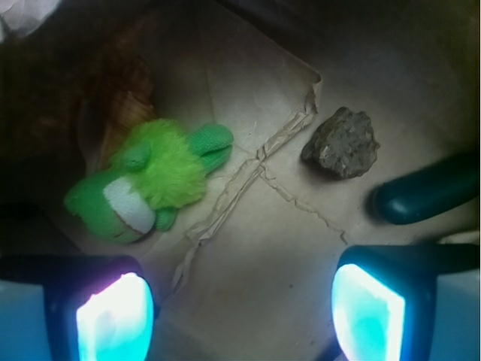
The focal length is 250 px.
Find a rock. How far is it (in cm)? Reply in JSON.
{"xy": [343, 146], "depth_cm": 11.3}
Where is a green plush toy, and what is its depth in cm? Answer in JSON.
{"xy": [155, 174], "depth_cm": 10.2}
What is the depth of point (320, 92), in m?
0.130
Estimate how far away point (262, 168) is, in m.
0.136
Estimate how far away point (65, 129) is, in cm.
12.4
